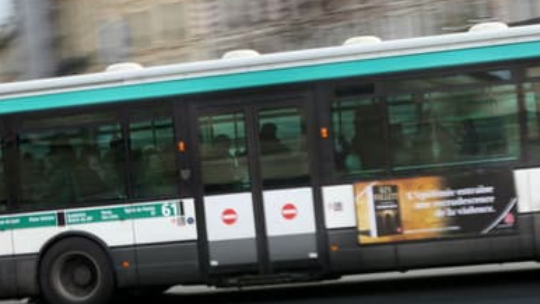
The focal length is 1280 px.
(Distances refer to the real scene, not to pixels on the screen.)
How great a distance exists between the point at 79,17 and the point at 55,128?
52.9 meters

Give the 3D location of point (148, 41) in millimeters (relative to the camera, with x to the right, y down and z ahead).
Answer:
(-5747, -5271, 61630)

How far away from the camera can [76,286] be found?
15669 mm

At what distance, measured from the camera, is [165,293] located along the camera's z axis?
719 inches

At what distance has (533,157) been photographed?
14180mm

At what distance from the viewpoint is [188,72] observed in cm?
1538

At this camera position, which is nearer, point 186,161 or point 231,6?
point 186,161

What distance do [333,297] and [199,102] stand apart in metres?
2.80

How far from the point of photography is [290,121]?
14.9m

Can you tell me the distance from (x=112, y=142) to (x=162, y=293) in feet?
11.3

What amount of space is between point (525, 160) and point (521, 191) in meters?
0.35

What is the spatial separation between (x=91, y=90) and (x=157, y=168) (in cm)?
132

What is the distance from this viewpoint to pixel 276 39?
2026 inches

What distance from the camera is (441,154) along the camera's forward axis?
14483 mm

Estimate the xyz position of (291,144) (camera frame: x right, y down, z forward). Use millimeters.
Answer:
(253, -81, 14906)

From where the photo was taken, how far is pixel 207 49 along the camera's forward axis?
59.1 meters

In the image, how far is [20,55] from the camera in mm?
30793

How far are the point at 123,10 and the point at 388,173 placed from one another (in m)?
49.9

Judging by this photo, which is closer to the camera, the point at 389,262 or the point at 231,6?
the point at 389,262

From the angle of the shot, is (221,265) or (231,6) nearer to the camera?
(221,265)

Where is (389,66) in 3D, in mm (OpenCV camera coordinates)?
(1388, -993, 14788)
